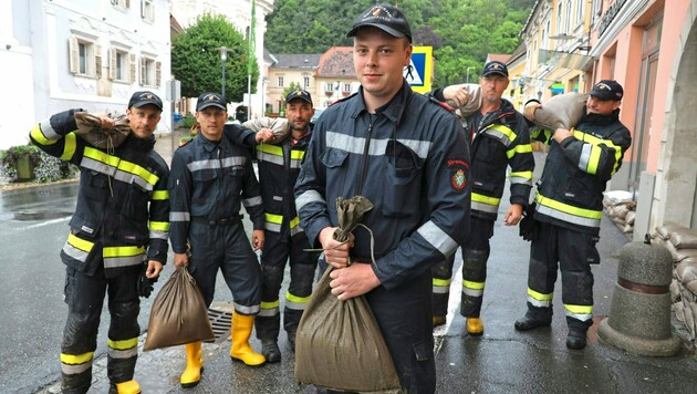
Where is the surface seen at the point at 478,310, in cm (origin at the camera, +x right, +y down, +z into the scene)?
(110, 96, 464)

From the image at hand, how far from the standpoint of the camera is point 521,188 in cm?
441

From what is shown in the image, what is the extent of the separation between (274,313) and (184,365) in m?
0.77

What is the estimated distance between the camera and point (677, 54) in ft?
20.6

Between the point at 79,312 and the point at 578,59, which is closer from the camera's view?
the point at 79,312

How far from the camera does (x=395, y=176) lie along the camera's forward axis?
2.32 metres

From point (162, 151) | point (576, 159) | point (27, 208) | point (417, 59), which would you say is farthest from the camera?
point (162, 151)

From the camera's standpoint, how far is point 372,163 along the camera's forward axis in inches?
93.8

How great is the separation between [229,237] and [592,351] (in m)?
2.97

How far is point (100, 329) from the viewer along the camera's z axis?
474 cm

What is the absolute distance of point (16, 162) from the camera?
14188 millimetres

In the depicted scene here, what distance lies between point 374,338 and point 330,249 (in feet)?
1.34

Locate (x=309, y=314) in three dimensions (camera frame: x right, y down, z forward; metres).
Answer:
(-0.17, 0.51, 2.40)

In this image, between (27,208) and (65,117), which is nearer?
(65,117)

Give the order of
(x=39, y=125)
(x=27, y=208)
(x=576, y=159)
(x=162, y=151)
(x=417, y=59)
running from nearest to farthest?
(x=39, y=125)
(x=576, y=159)
(x=417, y=59)
(x=27, y=208)
(x=162, y=151)

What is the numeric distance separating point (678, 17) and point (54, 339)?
7917mm

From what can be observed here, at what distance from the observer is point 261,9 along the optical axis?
5706 cm

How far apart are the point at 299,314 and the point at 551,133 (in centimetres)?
261

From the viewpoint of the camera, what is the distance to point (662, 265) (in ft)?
14.1

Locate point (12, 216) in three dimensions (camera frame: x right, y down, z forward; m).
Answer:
(-6.02, 0.35, 9.86)

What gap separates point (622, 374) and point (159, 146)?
24.3 metres

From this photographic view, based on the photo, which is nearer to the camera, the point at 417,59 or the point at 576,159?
the point at 576,159

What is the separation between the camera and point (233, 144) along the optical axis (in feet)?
13.2
